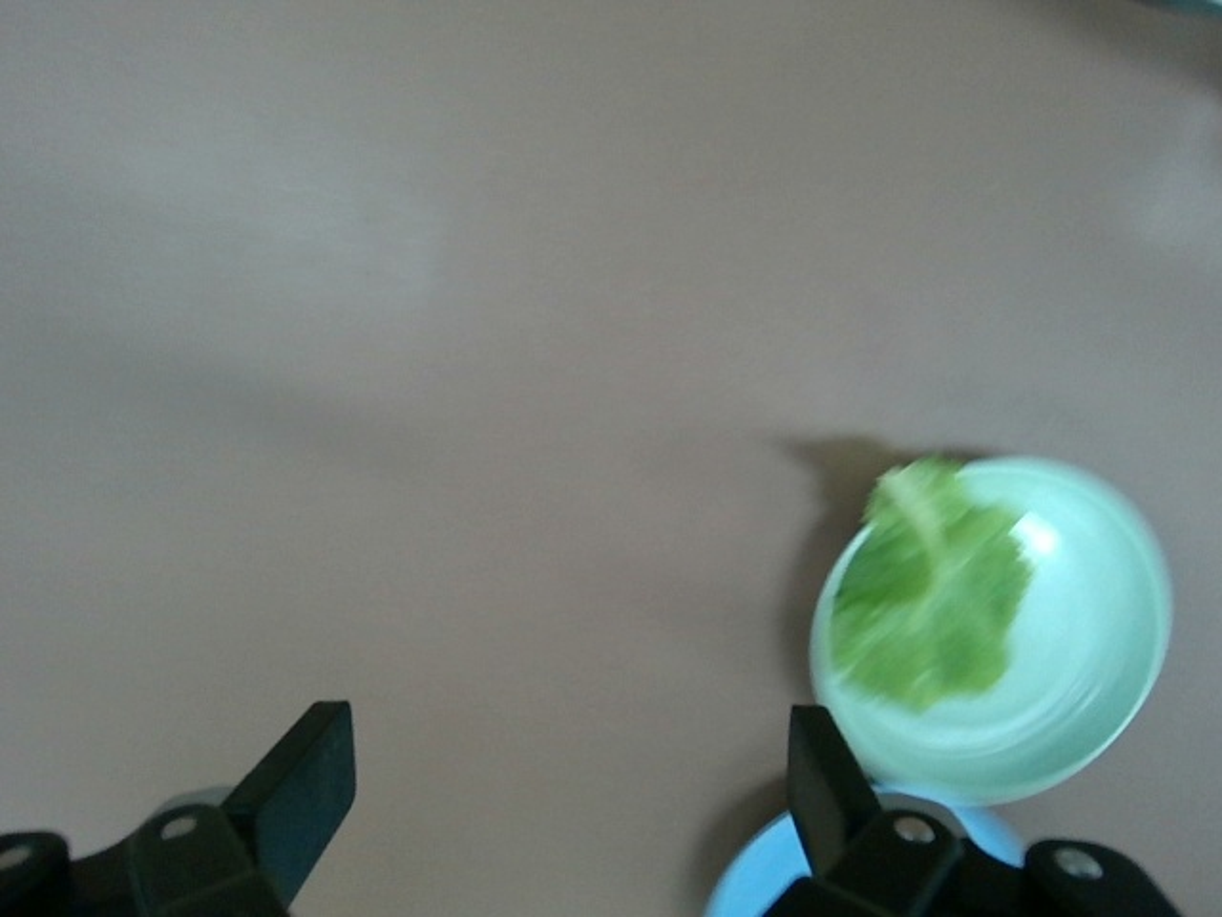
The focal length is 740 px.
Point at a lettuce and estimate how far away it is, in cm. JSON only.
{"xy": [936, 581], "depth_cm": 40.3}
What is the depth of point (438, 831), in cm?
44.5
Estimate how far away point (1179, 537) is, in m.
0.432
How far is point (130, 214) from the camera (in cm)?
38.5
